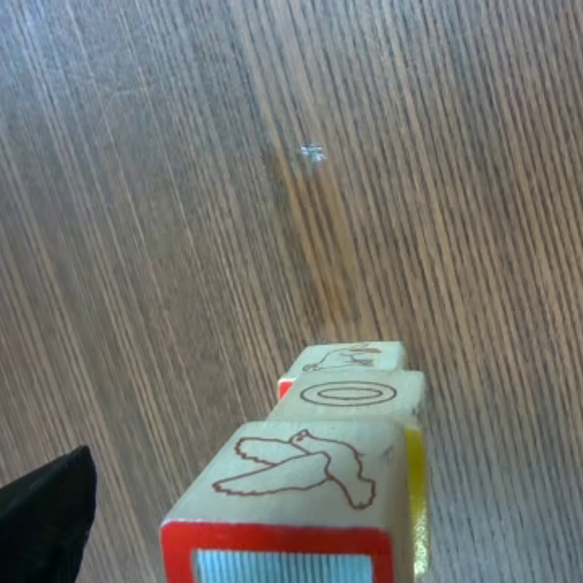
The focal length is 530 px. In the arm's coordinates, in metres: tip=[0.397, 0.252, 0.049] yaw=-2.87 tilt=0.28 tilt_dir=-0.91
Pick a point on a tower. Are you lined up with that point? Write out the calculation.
Tower: pixel (323, 446)
Where the gripper would land: (370, 375)
Gap right in the picture ≈ -0.003 m
Gap up in the picture ≈ 0.013 m, ignoring height (the point only appears below the landing spot because of the viewpoint)
Picture right, in the arm's axes = (cos(yaw), sin(yaw)) = (cos(-2.87), sin(-2.87)) = (-0.963, -0.268)
Picture up, in the arm's axes = (-sin(yaw), cos(yaw)) = (0.268, -0.963)
Move = gap right · picture right + gap up · picture up = -0.003 · (-0.963, -0.268) + 0.013 · (0.268, -0.963) = (0.006, -0.012) m
New position = tip + move = (0.397, 0.252) + (0.006, -0.012) = (0.403, 0.240) m
Length of the move = √(0.006² + (-0.012)²) = 0.013 m
Lined up (within 0.02 m)? 0.013 < 0.02, so yes
